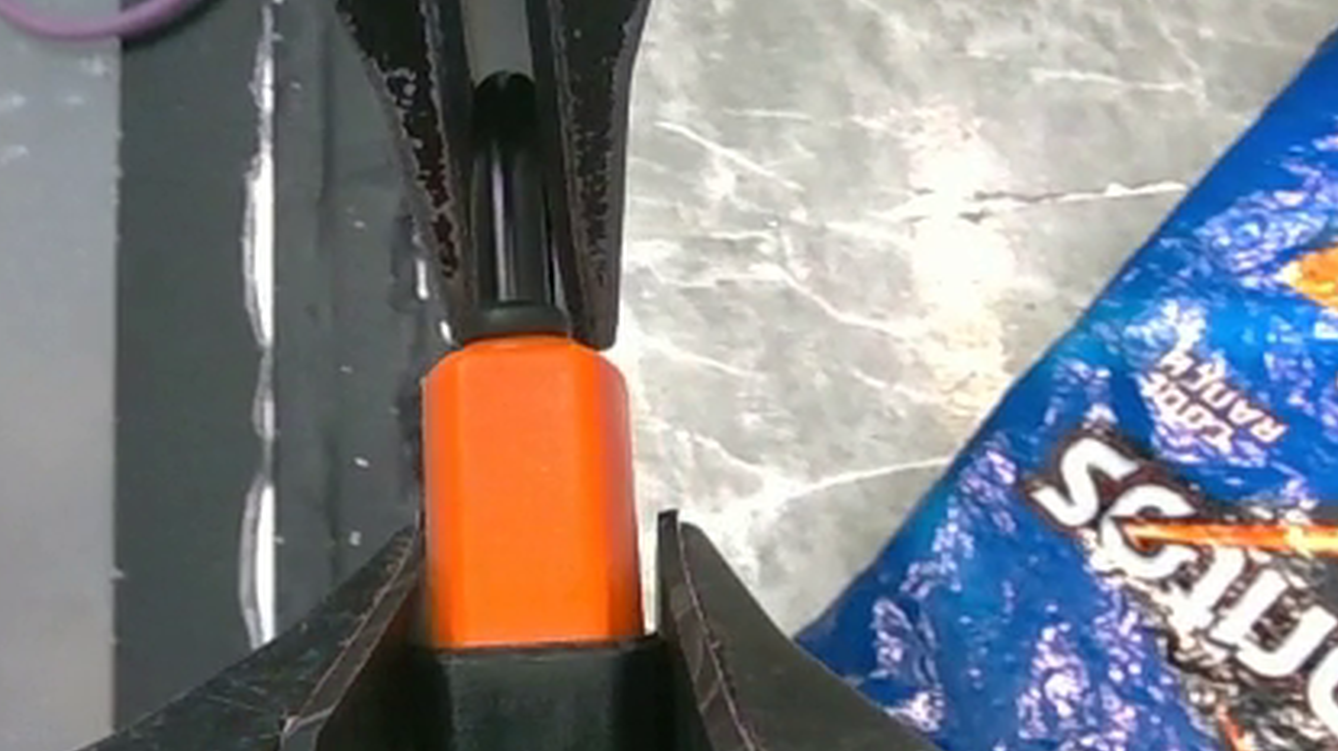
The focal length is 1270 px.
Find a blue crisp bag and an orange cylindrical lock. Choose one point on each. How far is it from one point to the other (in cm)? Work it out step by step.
Blue crisp bag: pixel (1271, 530), depth ≈ 33.1 cm
Orange cylindrical lock: pixel (527, 417), depth ≈ 11.1 cm
Difference across the image ≈ 18.7 cm
Depth difference = 33.1 - 11.1 = 22.0 cm
Total distance = √(difference across the image² + depth difference²) = √(18.7² + 22.0²) = 28.9 cm
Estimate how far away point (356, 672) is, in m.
0.097
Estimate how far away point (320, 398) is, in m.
0.413
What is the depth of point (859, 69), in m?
0.411
